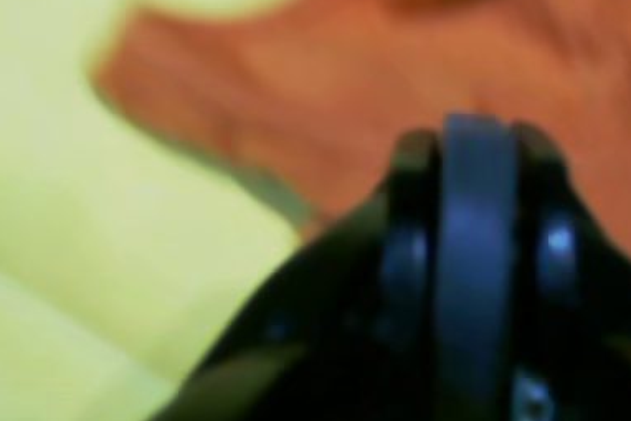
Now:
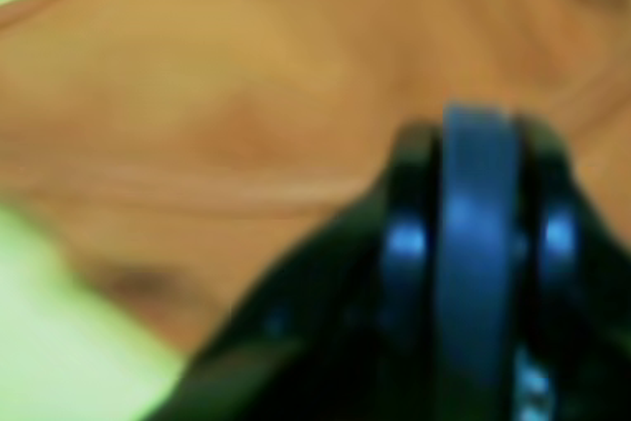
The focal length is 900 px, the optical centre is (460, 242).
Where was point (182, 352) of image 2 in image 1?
hidden
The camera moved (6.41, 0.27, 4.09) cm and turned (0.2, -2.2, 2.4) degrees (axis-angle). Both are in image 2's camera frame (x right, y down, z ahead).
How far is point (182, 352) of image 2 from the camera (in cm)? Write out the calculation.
In image 1: hidden, so can't triangulate
Depth by eye ≈ 18.1 cm
